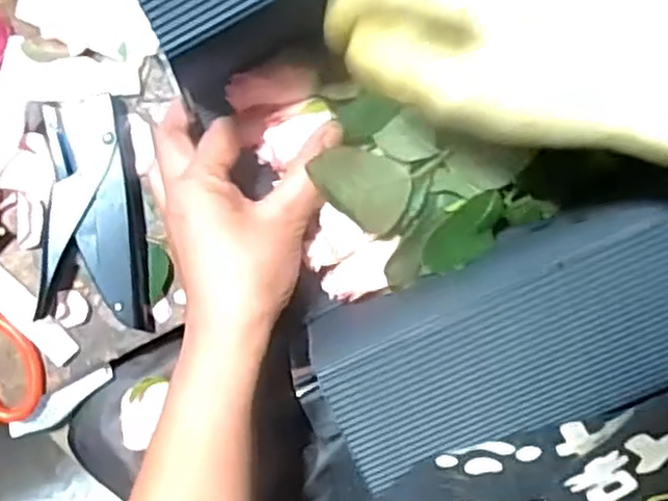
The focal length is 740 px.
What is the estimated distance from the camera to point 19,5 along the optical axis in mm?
469

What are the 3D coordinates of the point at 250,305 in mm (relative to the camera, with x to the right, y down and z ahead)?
(-44, 28, 378)

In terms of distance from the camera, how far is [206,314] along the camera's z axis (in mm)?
377

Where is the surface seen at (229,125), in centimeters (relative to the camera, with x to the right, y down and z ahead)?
(-6.0, -6.9, 40.9)

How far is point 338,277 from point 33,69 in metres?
0.250

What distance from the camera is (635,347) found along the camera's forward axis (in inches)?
13.93

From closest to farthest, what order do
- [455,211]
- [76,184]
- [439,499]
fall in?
[439,499] → [455,211] → [76,184]

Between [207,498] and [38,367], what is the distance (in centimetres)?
19.9

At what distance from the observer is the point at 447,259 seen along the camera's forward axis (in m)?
0.415

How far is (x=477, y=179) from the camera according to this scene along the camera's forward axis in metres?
0.414

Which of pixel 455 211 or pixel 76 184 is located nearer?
pixel 455 211

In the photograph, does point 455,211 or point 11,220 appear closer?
point 455,211

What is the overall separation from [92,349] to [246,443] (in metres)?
0.178

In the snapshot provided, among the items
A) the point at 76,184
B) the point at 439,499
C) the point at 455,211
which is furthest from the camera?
the point at 76,184

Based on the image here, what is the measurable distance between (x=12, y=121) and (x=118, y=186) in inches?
3.36

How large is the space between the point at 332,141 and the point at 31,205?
220 millimetres

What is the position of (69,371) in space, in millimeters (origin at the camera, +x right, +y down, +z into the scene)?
(-186, 85, 494)

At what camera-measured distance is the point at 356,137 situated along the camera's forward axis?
42.2 cm

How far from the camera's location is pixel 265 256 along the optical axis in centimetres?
38.2

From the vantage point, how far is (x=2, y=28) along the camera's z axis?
480 mm

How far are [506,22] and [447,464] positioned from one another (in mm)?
166

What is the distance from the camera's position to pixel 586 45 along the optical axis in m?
0.269
